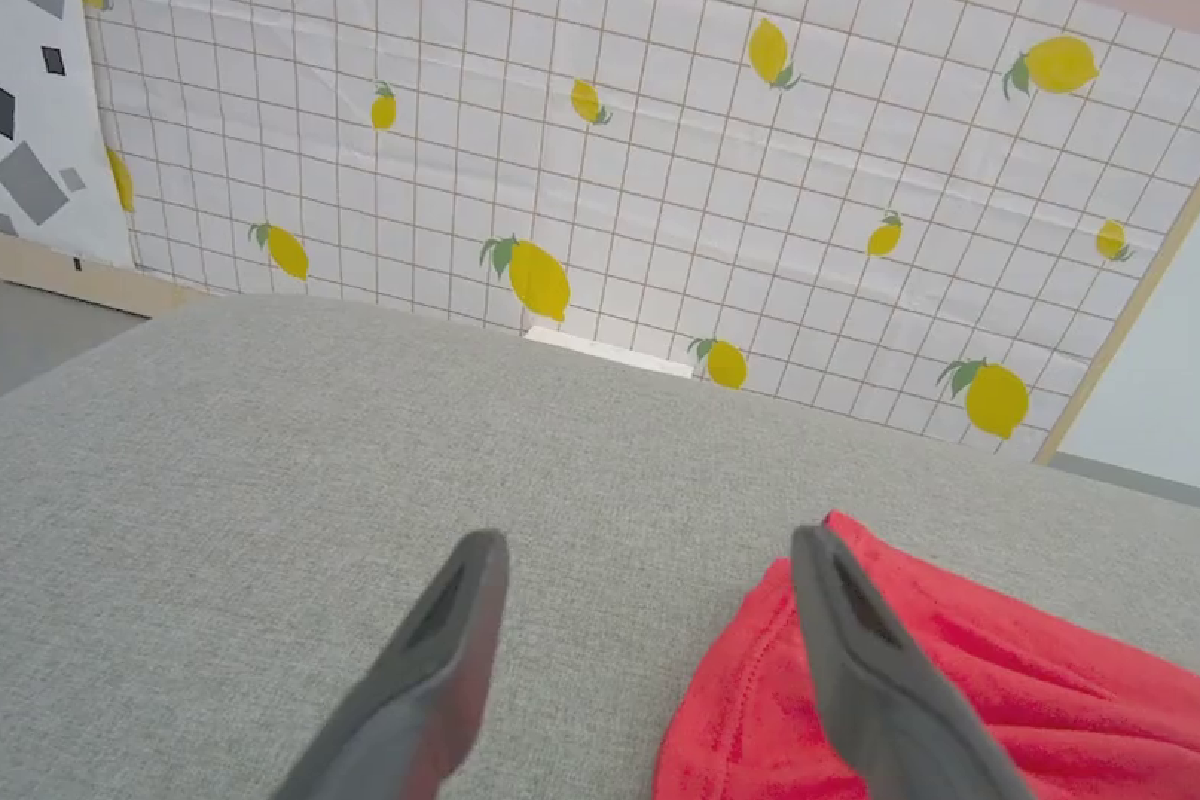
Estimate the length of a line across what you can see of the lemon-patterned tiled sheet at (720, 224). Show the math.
Actual span ≈ 126.1 cm
Edges: (133, 224), (1172, 224)
Span in pixels = 1172 - 133 = 1039 px
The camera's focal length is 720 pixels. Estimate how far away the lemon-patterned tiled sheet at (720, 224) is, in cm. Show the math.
Depth = focal length * actual span / span in pixels = 720 * 126.1 / 1039 = 87.4 cm
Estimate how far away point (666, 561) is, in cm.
27.0
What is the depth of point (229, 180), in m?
0.89
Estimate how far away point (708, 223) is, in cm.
83.5
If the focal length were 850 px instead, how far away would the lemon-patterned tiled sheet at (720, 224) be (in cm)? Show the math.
Depth = focal length * actual span / span in pixels = 850 * 126.1 / 1039 = 103.2 cm
